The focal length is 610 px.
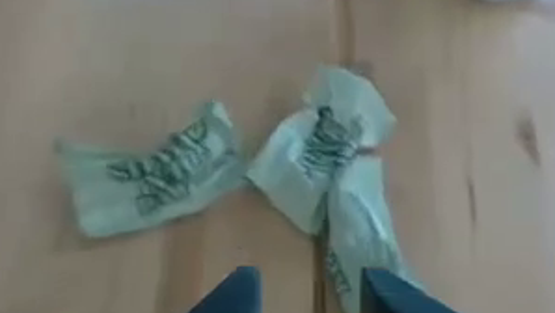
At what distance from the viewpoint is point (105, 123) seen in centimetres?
18.1

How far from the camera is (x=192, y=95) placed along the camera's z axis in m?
0.195

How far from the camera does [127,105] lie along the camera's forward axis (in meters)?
0.187

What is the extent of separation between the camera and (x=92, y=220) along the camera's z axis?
159mm

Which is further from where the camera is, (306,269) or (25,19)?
(25,19)

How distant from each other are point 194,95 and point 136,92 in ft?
0.060

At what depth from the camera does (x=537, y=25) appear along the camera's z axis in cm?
26.5

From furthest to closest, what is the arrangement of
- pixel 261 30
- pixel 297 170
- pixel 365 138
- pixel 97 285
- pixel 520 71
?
1. pixel 520 71
2. pixel 261 30
3. pixel 365 138
4. pixel 297 170
5. pixel 97 285

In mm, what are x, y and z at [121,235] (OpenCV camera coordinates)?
(-43, 22, 164)

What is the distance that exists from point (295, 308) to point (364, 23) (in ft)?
0.390

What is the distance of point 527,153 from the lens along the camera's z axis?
22.2cm

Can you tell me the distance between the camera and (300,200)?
0.178 m

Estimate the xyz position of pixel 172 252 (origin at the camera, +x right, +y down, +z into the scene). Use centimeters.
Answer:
(-2.9, 2.6, 16.5)

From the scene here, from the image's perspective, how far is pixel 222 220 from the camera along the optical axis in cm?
17.5

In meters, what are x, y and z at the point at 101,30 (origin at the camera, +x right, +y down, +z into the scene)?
(-0.058, -0.041, 0.200)

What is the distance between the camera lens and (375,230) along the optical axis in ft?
0.580

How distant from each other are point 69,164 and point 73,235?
0.063ft

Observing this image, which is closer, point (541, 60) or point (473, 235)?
point (473, 235)

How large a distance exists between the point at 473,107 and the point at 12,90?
6.25 inches

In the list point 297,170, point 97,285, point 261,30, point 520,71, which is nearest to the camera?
point 97,285

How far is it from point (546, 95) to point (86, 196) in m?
0.180

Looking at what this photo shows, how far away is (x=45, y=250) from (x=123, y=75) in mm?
63

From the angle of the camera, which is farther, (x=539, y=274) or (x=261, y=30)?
(x=261, y=30)
